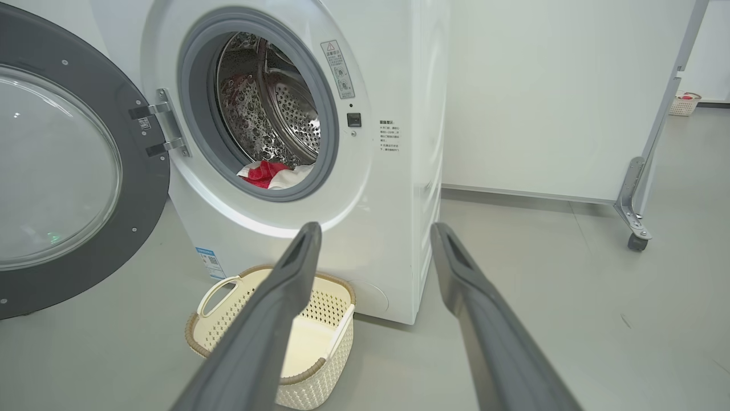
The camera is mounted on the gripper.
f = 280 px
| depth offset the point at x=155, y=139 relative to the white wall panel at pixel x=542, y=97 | -29.4cm |
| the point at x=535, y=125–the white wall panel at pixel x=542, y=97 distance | 8.2cm |
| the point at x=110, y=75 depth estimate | 46.5cm |
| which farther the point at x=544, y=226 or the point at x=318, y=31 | the point at x=544, y=226 |
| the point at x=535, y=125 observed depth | 88.0cm |
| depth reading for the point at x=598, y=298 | 68.0cm |
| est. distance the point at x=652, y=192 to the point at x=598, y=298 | 76.2cm |
